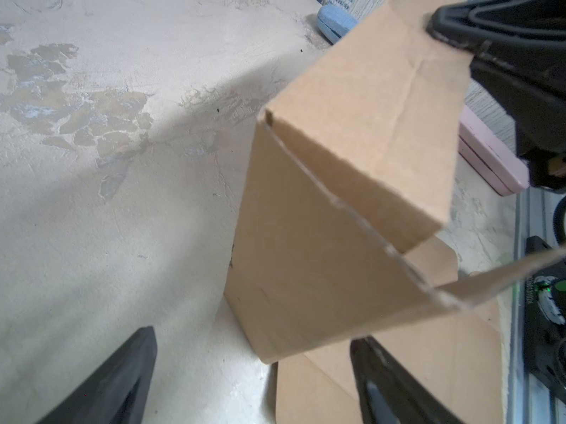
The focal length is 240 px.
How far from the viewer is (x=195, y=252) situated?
0.182m

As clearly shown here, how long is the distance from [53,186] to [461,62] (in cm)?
25.3

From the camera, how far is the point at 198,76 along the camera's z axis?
0.865 ft

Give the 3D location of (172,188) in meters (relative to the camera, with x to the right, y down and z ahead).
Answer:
(-0.096, -0.019, 0.195)

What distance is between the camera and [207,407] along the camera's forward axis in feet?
0.483

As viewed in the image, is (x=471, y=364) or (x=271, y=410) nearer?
(x=271, y=410)

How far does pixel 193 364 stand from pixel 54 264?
111 millimetres

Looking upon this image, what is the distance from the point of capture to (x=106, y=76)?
0.212 m

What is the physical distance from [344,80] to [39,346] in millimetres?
200

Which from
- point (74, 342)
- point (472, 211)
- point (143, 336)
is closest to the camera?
point (143, 336)

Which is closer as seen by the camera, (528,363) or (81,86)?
(81,86)

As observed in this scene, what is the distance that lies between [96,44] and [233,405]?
335 millimetres

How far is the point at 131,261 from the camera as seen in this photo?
159 millimetres

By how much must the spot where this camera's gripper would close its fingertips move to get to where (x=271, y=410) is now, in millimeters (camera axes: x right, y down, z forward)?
(5, 75, 68)

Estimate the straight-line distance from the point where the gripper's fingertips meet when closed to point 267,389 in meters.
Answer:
0.098

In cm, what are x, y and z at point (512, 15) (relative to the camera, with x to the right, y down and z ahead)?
(10.4, -8.5, 12.3)

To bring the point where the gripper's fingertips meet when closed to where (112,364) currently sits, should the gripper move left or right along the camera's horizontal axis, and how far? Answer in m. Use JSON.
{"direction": "left", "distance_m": 0.038}

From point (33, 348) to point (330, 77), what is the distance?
0.199m

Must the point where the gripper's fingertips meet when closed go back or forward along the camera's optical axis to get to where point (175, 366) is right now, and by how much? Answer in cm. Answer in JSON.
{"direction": "forward", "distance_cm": 5.3}

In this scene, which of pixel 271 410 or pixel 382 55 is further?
pixel 271 410

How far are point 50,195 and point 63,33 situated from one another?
18.2 centimetres

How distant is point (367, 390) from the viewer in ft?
0.289

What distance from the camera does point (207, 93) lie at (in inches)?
10.16

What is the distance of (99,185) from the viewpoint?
169 millimetres

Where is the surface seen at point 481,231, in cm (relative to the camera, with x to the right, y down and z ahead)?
(26.0, 2.4, 35.8)

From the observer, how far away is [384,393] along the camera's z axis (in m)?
0.078

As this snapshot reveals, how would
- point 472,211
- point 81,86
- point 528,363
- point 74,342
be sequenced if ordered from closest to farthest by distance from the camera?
point 74,342, point 81,86, point 528,363, point 472,211
